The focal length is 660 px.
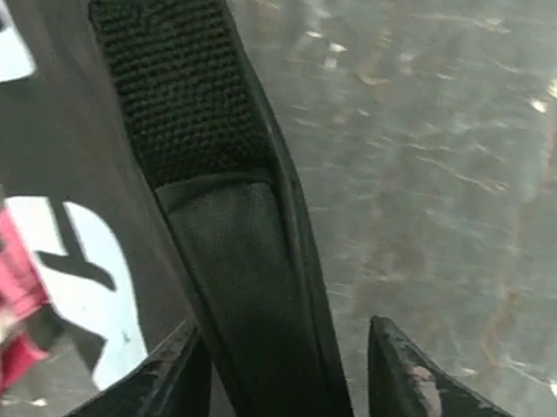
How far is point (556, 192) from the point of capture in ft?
0.752

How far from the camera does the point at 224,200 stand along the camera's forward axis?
5.00 inches

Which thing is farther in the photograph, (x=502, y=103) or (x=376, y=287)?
(x=376, y=287)

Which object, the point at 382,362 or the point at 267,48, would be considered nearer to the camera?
the point at 382,362

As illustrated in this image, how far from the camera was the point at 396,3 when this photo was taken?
9.31 inches

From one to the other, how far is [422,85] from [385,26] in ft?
0.081

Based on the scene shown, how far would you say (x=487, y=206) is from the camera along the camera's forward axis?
239mm

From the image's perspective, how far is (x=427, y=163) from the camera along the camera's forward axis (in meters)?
0.244

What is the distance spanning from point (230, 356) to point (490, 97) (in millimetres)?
150

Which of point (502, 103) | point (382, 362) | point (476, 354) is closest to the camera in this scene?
point (382, 362)

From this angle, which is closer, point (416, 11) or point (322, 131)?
point (416, 11)

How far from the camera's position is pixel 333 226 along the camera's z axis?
0.866 ft

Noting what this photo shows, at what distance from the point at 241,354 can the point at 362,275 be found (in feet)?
0.473

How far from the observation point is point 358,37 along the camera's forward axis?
0.244 metres

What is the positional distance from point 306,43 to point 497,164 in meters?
0.084

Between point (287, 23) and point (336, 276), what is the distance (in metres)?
0.100

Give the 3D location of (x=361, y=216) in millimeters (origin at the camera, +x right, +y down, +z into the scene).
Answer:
(32, 4, 258)

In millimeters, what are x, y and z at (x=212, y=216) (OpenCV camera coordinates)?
(-12, 2, 127)

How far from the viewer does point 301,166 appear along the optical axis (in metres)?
0.263

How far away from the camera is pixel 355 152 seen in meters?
0.254

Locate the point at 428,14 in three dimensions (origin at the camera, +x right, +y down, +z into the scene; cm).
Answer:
(5.2, -6.7, 23.3)

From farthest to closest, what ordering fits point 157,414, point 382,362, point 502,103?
point 502,103, point 382,362, point 157,414

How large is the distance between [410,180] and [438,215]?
1.7cm
